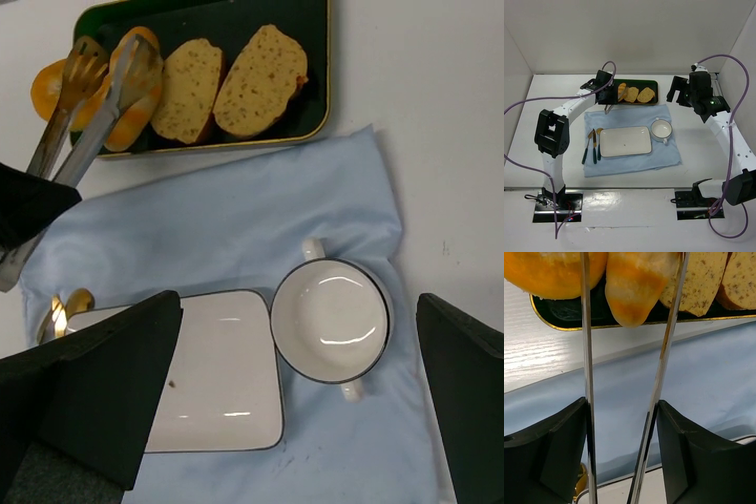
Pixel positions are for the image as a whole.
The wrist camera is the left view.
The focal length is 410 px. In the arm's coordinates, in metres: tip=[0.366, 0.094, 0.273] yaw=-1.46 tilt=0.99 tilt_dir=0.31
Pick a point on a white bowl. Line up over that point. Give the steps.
White bowl: pixel (330, 320)
Spot straight below the gripper: (378, 292)
Offset right in the picture ≈ -0.051 m
Offset up in the picture ≈ -0.026 m
Picture right, in the arm's axes = (cos(yaw), sin(yaw)) = (cos(-1.46), sin(-1.46)) = (0.111, -0.994)
Picture up, in the arm's axes = (-sin(yaw), cos(yaw)) = (0.994, 0.111)
Move = offset right × picture right + offset up × picture up = -0.051 × (0.111, -0.994) + (-0.026) × (0.994, 0.111) = (-0.032, 0.048) m
Goal = tip + move = (0.366, 0.094) + (-0.032, 0.048) = (0.334, 0.142) m
Length of the move = √((-0.032)² + 0.048²) = 0.058 m
Already lined up (within 0.02 m)? 0.058 ≥ 0.02, so no
